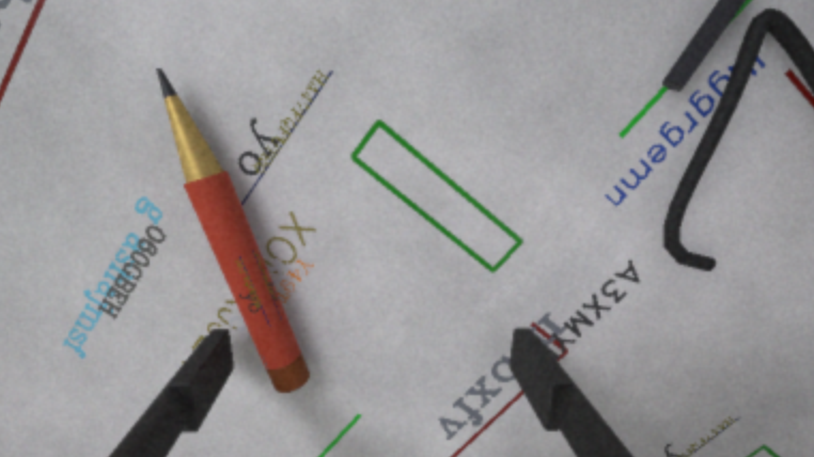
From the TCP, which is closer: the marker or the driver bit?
the marker

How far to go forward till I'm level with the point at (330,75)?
approximately 0.3 inches

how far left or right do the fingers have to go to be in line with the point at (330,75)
left 0.5 inches

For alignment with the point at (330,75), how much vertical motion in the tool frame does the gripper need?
up 3.6 inches

